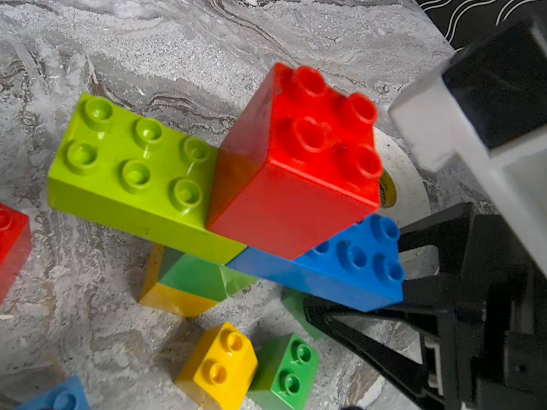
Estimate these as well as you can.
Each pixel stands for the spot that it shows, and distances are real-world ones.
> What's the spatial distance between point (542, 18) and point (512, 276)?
494 mm
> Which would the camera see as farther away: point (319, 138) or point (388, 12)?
Point (388, 12)
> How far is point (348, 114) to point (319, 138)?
15 mm
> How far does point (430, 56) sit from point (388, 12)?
73 mm
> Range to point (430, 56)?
500 mm
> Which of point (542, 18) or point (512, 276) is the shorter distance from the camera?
Point (512, 276)
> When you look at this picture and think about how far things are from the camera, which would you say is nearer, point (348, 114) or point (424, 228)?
Point (348, 114)
